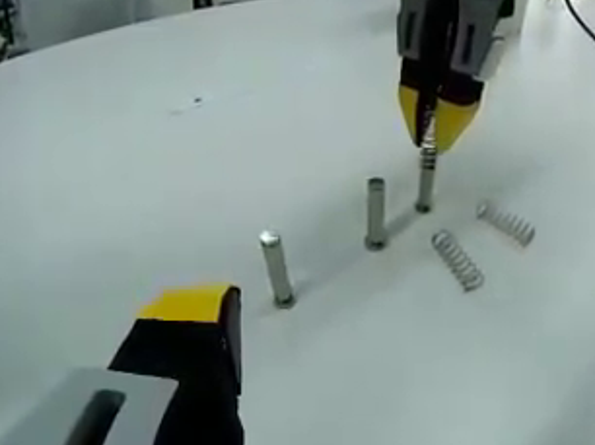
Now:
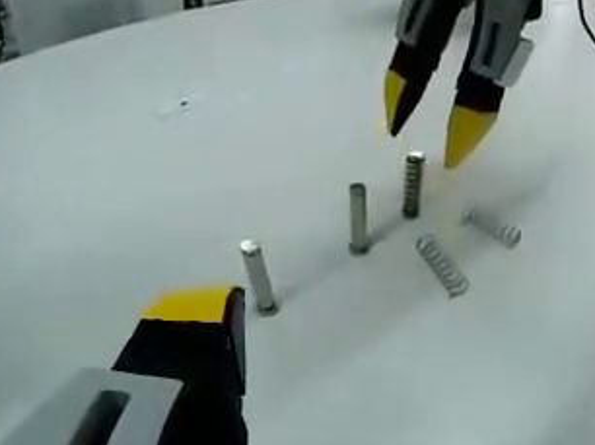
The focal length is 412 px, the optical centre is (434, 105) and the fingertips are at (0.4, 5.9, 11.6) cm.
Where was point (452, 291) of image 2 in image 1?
[467, 285]
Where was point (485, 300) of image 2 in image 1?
[497, 295]
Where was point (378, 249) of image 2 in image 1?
[394, 244]
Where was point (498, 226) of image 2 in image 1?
[513, 223]
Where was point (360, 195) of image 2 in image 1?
[379, 189]
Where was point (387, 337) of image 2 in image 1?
[403, 330]
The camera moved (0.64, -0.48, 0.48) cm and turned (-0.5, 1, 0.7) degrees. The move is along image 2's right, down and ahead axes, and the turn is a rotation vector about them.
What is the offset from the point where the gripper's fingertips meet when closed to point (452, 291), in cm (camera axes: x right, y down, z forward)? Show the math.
Match in image 1: (467, 285)
Lens distortion: large, but it has little effect on this depth
Without the rotation = (467, 285) rotated by (0.5, -1, -0.7) degrees = (462, 280)
Shift in y = 280 - 291 = -11 px
Pixels from centre = 280 - 105 = 175 px
Depth = (focal length * move down - pixels from centre * move ahead) / shift = (412 * (-0.48) - 175 * 0.48) / (-11) = (-197.76 - 84) / (-11) = -281.76 / (-11) = 25.6 cm
Right of the camera: about 1.2 cm
Down from the camera: about 12.5 cm
From the fingertips = (right, down, depth) - fingertips = (1.2, 12.5, 25.6) - (0.4, 5.9, 11.6) = (0.8, 6.6, 14.0) cm
Between the fingers? no
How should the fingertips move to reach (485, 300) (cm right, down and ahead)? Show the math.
Match in image 1: (497, 295)
Lens distortion: large, but it has little effect on this depth
Without the rotation = (497, 295) rotated by (0.5, -1, -0.7) degrees = (492, 289)
Shift in y = 289 - 300 = -11 px
Pixels from centre = 289 - 105 = 184 px
Depth = (focal length * move down - pixels from centre * move ahead) / shift = (412 * (-0.48) - 184 * 0.48) / (-11) = (-197.76 - 88.32) / (-11) = -286.08 / (-11) = 26.0 cm
Right of the camera: about 3.5 cm
Down from the camera: about 13.4 cm
From the fingertips = (right, down, depth) - fingertips = (3.5, 13.4, 26.0) - (0.4, 5.9, 11.6) = (3.1, 7.5, 14.4) cm
Between the fingers? no
